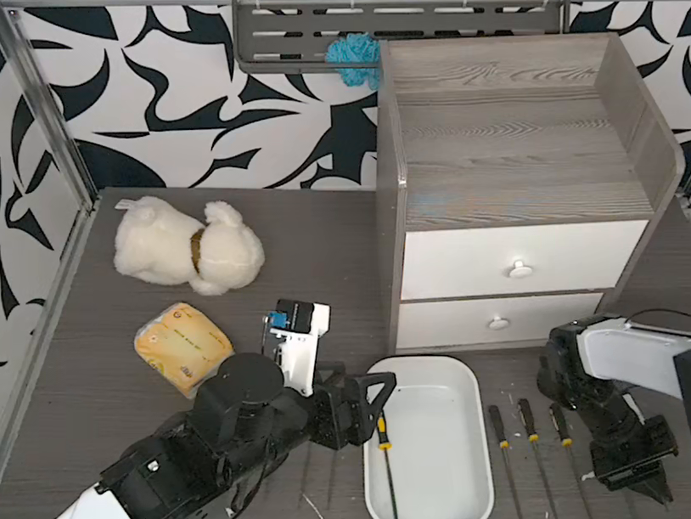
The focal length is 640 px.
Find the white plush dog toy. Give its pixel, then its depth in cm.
(156, 243), 99.9 cm
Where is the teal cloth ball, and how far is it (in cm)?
(357, 58), 92.1 cm
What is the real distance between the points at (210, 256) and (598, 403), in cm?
61.6
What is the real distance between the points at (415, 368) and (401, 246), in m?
0.22
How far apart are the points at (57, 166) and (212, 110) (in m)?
0.31
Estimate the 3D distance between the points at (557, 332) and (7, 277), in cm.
82.8
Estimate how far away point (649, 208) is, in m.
0.77
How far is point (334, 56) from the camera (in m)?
0.93
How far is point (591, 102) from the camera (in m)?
0.91
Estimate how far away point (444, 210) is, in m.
0.77
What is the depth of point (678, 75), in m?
1.08
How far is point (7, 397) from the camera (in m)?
1.01
